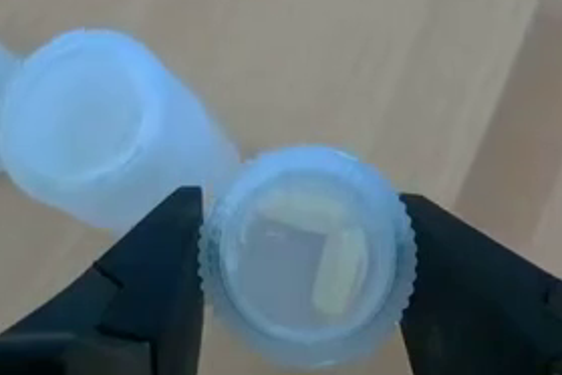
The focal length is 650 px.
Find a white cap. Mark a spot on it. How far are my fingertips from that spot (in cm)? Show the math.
Where the fingertips would meet: pixel (311, 227), depth ≈ 11.0 cm
White cap: pixel (307, 253), depth ≈ 9.4 cm
Ahead = object depth - fingertip depth = 9.4 - 11.0 = -1.6 cm
Right of the fingertips ≈ -0.2 cm
Down from the fingertips ≈ 0.1 cm
Total distance = sqrt(ahead^2 + right^2 + down^2) = sqrt((-1.6)^2 + (-0.2)^2 + 0.1^2) = 1.6 cm
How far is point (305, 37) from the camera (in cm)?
17.0
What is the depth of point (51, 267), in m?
0.165
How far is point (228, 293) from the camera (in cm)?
9.3
